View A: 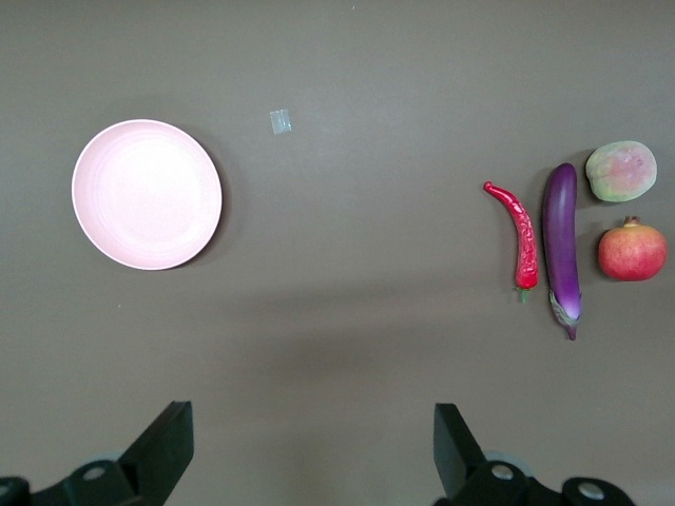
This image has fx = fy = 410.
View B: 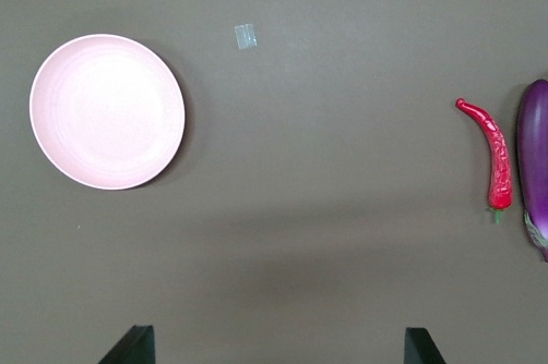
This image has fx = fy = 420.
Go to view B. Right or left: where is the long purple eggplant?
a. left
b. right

b. right

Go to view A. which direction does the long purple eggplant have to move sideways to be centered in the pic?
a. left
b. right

a. left

